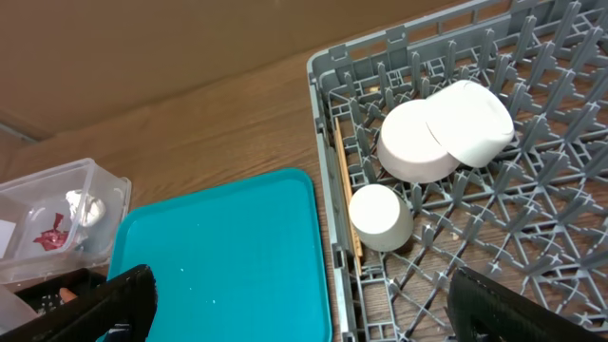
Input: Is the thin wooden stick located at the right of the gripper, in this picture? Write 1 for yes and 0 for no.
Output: 1
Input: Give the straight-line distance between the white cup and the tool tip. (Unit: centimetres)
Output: 25.6
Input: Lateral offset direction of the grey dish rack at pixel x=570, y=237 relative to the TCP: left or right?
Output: right
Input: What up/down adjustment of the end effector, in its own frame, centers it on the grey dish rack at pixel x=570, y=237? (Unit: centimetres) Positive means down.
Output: 15.3
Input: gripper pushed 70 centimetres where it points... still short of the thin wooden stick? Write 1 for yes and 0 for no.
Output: 0
